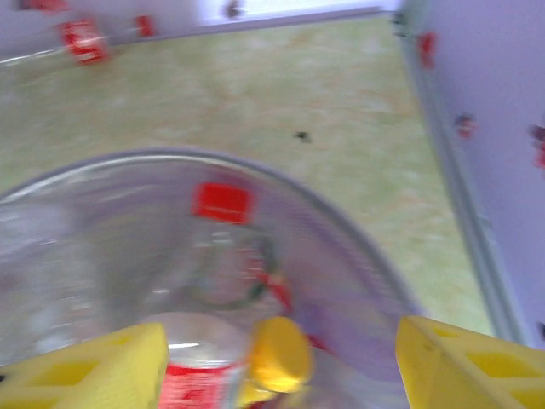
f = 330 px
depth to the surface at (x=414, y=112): 508 millimetres
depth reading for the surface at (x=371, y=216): 452 millimetres
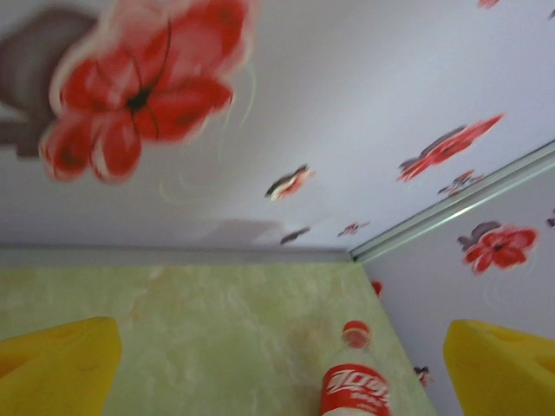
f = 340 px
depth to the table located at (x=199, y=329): 251 millimetres
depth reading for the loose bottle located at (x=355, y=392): 287 millimetres
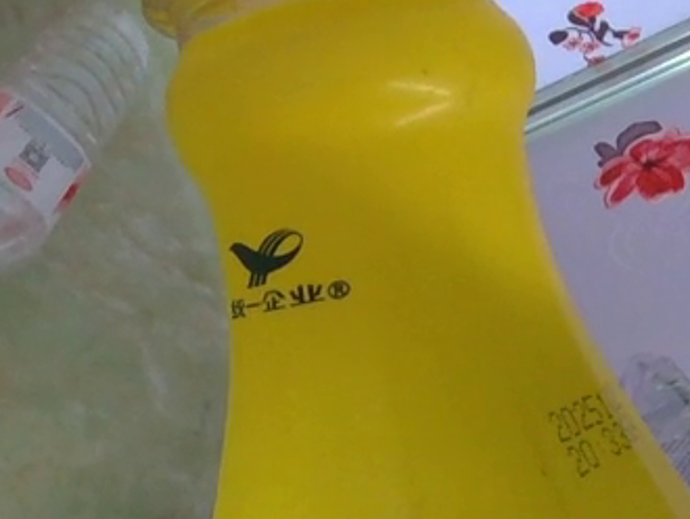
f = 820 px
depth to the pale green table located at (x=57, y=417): 432 millimetres
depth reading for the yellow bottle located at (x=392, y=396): 76 millimetres
